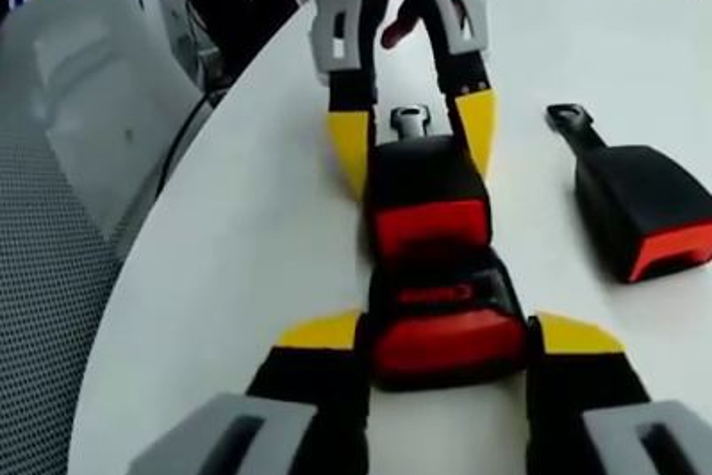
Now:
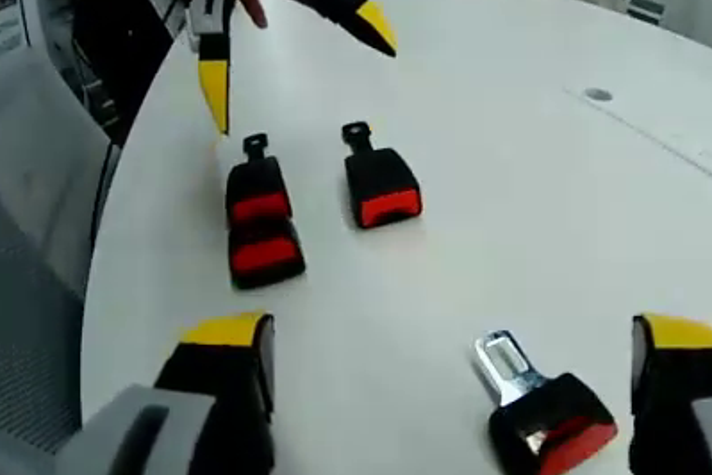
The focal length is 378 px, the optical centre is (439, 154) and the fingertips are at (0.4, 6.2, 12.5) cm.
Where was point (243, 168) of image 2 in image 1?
[392, 147]
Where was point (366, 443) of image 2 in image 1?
out of view
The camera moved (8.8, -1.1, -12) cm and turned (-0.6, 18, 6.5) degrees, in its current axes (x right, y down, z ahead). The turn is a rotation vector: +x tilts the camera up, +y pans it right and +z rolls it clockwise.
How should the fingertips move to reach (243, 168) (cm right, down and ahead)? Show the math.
Match in image 1: (392, 147)
Lens distortion: too large to triangulate
Estimated depth: about 28.0 cm
Right of the camera: about -16.0 cm
Down from the camera: about 1.2 cm
From the fingertips = (right, down, depth) - fingertips = (-16.0, 1.2, 28.0) - (0.4, 6.2, 12.5) = (-16.4, -5.0, 15.5) cm
Between the fingers? no
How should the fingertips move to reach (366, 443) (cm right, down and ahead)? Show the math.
Match in image 1: out of view, so can't triangulate
Estimated depth: about 14.3 cm
Right of the camera: about -3.6 cm
Down from the camera: about 14.3 cm
From the fingertips = (right, down, depth) - fingertips = (-3.6, 14.3, 14.3) - (0.4, 6.2, 12.5) = (-4.0, 8.1, 1.8) cm
Between the fingers? no
